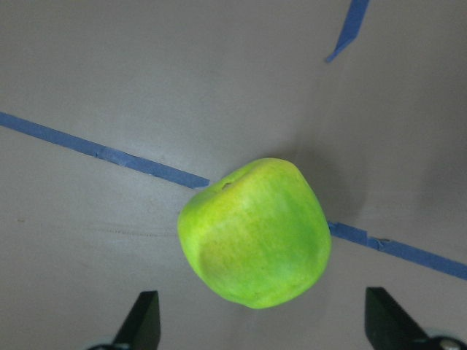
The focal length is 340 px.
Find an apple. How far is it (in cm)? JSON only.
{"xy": [255, 237], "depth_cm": 16.0}
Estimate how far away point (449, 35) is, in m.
0.194
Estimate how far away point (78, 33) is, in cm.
22.7
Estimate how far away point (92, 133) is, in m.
0.238
